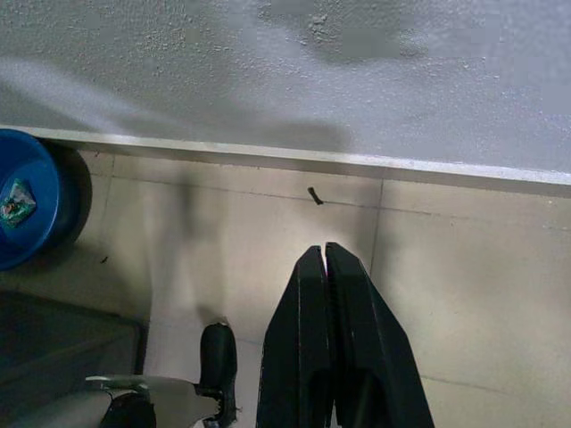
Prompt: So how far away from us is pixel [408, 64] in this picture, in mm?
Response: 301

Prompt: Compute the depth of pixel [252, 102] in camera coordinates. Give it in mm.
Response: 437

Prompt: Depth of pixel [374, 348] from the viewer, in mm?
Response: 69

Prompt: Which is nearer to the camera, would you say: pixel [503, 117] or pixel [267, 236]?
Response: pixel [503, 117]

